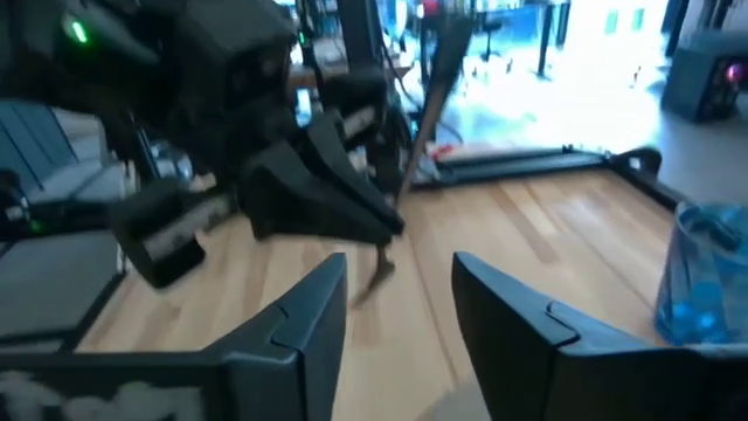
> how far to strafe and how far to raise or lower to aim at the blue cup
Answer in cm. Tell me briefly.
24.9 cm right and 11.5 cm down should do it.
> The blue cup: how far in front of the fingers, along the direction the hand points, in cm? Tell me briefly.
15.8 cm.
